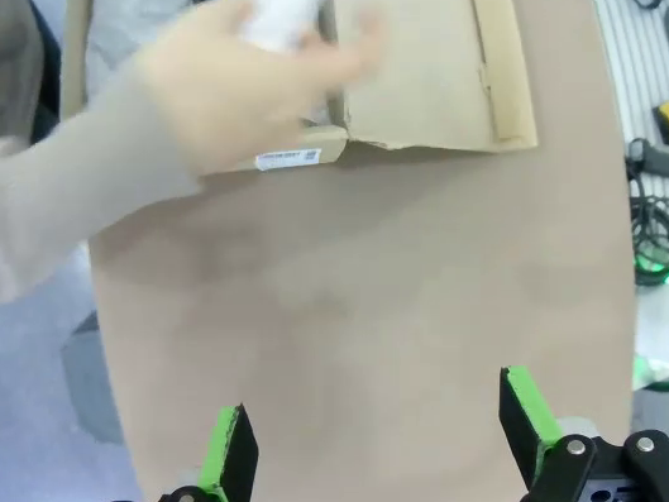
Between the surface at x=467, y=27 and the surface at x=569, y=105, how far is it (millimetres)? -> About 150 mm, straight-line.
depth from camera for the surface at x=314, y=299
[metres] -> About 0.432 m.
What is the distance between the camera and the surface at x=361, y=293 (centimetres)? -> Looks like 43.8 cm.
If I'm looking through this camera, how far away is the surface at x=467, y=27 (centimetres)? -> Approximately 44.3 cm.
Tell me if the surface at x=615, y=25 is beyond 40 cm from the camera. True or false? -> true
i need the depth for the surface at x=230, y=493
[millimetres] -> Approximately 105 mm.
